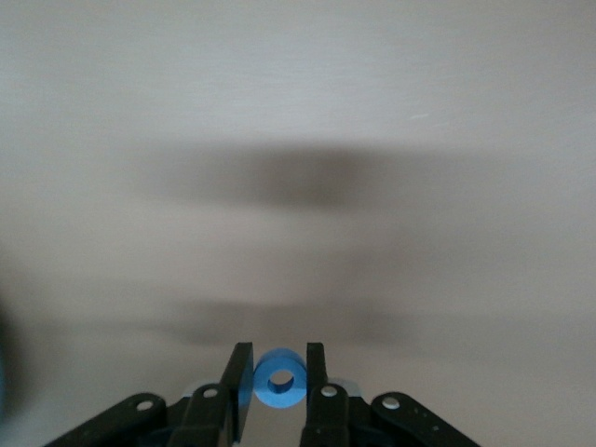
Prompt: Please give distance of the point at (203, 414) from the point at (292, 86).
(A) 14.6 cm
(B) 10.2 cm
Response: (A)

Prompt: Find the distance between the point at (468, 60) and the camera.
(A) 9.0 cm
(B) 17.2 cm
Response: (B)

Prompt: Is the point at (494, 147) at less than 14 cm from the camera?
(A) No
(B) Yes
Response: (A)

